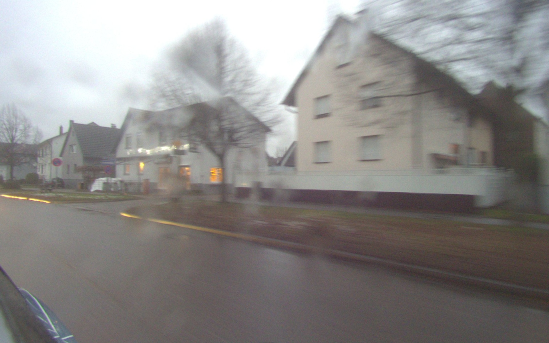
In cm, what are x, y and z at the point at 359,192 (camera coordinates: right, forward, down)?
(431, 1377, 103)

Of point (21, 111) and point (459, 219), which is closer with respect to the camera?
point (459, 219)

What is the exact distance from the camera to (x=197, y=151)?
2500 cm

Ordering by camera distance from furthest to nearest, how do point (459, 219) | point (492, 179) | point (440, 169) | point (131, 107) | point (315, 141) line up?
point (131, 107) > point (315, 141) > point (492, 179) > point (440, 169) > point (459, 219)

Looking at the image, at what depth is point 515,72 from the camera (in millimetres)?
6843

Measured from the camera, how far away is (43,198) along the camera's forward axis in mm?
18793

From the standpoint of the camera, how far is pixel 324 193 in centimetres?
1498

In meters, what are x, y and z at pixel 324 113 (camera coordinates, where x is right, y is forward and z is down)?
(3.38, 17.61, -3.46)

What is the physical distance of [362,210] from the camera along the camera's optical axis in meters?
8.97

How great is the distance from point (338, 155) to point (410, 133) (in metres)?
4.17

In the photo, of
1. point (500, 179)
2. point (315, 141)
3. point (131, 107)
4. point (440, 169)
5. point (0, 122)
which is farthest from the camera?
point (0, 122)

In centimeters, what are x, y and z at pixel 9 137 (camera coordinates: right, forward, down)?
(-3303, 3614, -402)

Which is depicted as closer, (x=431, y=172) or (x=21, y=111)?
(x=431, y=172)

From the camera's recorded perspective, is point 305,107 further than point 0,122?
No

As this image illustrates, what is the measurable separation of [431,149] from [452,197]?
460cm

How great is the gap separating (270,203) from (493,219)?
7207mm

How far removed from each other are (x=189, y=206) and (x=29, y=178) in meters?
54.6

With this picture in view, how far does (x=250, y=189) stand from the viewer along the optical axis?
59.8 ft

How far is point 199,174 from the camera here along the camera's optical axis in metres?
24.9

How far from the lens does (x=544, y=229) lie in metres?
5.84

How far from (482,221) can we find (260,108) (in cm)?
1007

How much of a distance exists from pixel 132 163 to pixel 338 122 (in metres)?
23.9

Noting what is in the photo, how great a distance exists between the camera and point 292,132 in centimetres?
1932
